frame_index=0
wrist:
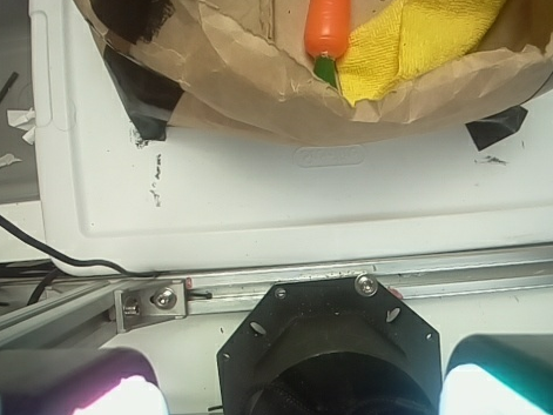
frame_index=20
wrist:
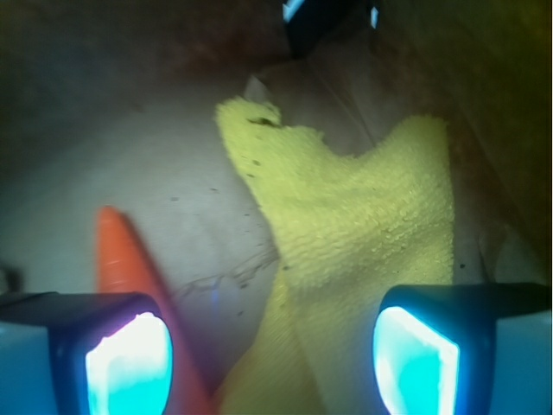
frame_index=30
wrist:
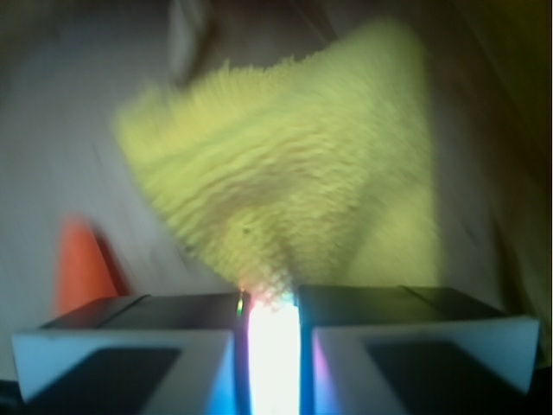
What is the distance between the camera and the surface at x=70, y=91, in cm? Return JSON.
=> {"answer_cm": 8.7}
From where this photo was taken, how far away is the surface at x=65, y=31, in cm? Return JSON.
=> {"answer_cm": 8.9}
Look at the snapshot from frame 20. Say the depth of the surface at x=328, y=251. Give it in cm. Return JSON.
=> {"answer_cm": 7.6}
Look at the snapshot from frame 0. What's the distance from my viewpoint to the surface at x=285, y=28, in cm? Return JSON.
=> {"answer_cm": 28.2}
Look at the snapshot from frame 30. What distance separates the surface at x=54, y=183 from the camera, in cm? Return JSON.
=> {"answer_cm": 8.3}
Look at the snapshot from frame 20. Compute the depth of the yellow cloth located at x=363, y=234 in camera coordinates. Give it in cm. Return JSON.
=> {"answer_cm": 7.7}
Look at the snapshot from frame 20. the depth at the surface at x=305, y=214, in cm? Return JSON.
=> {"answer_cm": 7.7}
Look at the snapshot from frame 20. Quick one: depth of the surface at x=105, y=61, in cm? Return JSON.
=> {"answer_cm": 10.7}
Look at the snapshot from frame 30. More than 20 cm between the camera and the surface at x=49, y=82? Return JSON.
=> {"answer": false}
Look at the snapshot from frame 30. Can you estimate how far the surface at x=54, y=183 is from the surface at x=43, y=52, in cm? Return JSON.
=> {"answer_cm": 4.6}
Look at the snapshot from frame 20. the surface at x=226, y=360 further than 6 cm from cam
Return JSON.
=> {"answer": true}
